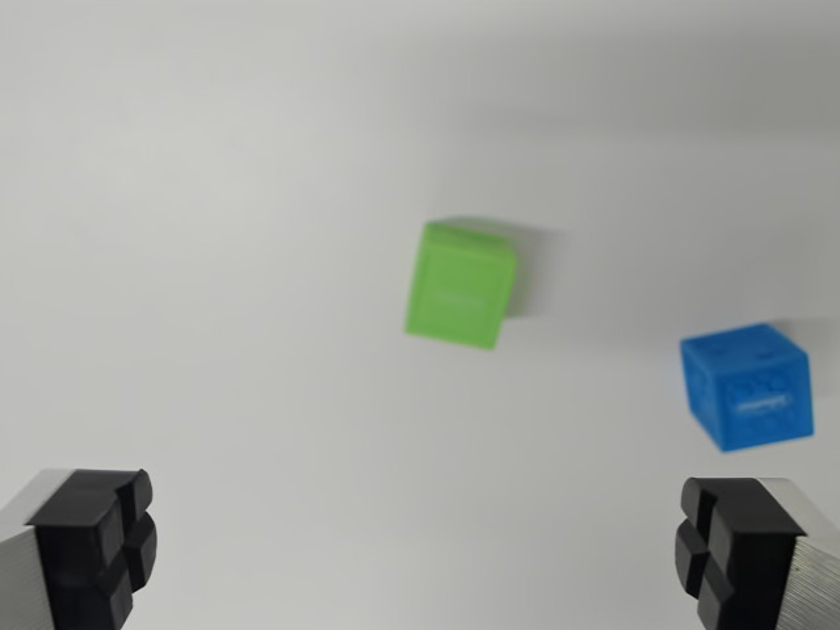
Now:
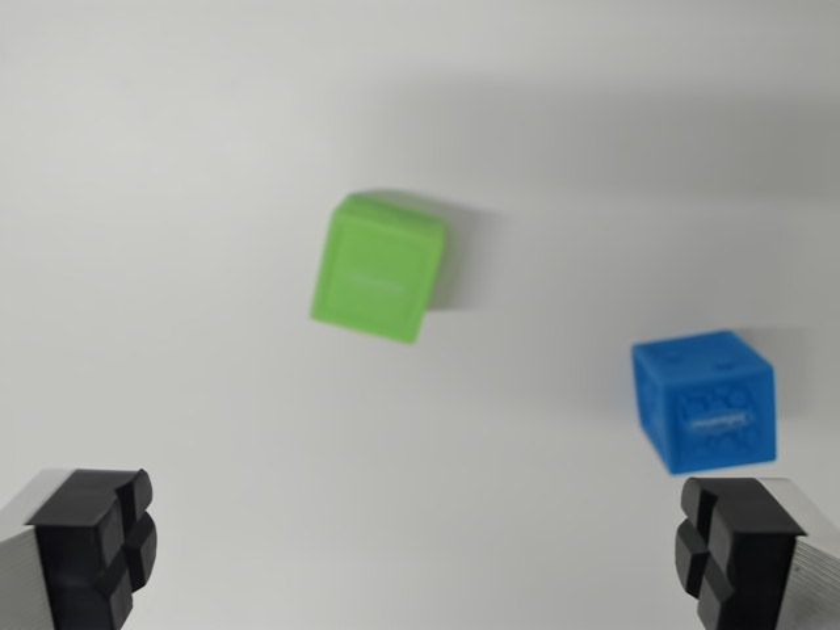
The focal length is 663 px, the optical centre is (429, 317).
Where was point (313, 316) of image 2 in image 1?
[406, 331]
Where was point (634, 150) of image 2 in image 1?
[676, 171]
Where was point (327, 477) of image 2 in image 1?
[413, 467]
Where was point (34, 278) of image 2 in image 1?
[160, 308]
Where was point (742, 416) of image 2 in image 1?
[782, 398]
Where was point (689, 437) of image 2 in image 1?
[737, 418]
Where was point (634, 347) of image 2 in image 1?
[683, 341]
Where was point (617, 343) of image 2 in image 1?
[671, 338]
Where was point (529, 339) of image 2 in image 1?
[588, 339]
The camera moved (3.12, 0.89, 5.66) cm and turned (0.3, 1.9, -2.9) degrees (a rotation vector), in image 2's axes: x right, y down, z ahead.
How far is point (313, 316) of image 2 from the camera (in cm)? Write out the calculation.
In image 1: (406, 331)
Lens distortion: small
Corrected for the turn = (406, 331) rotated by (-0.3, -1.9, 2.9) degrees = (383, 333)
Shift in x = 383 − 313 = 70 px
Pixels from centre = 383 − 429 = -46 px
Depth = (focal length × move right − pixels from centre × move ahead) / shift = (663 × 3.12 − (-46) × 5.66) / 70 = (2068.56 − (-260.36)) / 70 = 2328.92 / 70 = 33.3 cm
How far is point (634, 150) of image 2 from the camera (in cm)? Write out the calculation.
In image 1: (676, 171)
Lens distortion: small
Corrected for the turn = (676, 171) rotated by (-0.3, -1.9, 2.9) degrees = (658, 188)
Shift in y = 188 − 150 = 38 px
Pixels from centre = 188 − 317 = -129 px
Depth = (focal length × move down − pixels from centre × move ahead) / shift = (663 × 0.89 − (-129) × 5.66) / 38 = (590.07 − (-730.14)) / 38 = 1320.21 / 38 = 34.7 cm
